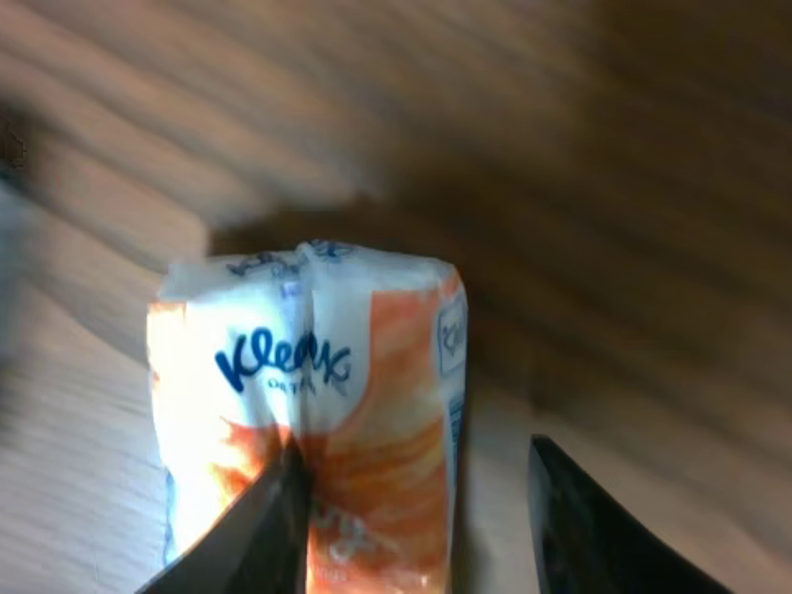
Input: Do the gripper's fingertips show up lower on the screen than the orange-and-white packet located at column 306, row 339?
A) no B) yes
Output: B
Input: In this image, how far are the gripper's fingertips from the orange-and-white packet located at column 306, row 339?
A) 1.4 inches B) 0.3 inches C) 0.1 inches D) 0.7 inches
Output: A
